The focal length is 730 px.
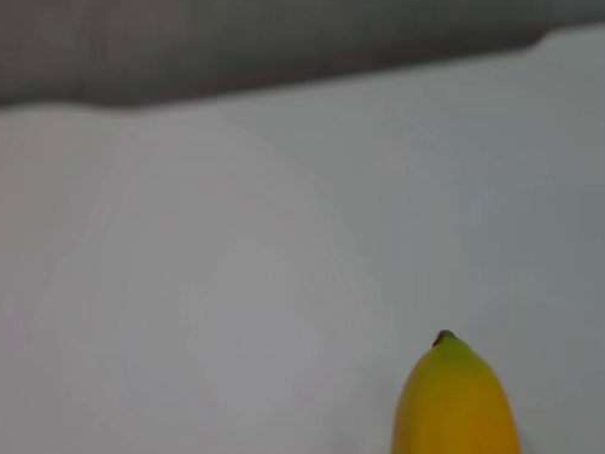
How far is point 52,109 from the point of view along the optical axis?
0.408 metres

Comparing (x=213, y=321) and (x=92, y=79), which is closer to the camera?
(x=213, y=321)

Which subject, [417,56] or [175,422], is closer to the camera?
[175,422]

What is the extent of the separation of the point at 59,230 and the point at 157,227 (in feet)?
0.148

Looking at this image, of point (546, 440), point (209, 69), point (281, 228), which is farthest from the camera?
point (209, 69)

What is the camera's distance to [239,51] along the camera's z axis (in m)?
0.445

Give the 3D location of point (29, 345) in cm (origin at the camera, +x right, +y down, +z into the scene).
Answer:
(-11.6, 5.1, 31.2)

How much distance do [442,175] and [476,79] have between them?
0.089 m

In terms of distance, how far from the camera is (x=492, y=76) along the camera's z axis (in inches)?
17.44

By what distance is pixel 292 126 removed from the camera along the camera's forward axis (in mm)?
404

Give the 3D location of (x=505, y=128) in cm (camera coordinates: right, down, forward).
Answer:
(11.1, -5.4, 40.9)

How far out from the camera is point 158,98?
1.459 ft

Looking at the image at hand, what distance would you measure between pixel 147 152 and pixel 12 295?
0.337 ft

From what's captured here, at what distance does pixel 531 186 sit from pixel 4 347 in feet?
0.859

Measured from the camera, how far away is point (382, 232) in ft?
1.169

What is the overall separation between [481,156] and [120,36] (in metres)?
0.211

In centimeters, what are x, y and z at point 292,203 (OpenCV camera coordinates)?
(-0.5, -1.2, 36.5)

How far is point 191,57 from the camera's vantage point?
43.8 centimetres

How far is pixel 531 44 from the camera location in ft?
1.566

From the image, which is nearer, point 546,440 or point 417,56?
point 546,440

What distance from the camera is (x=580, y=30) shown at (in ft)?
1.595

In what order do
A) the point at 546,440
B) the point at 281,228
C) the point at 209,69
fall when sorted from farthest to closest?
the point at 209,69, the point at 281,228, the point at 546,440

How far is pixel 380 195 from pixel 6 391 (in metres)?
0.195
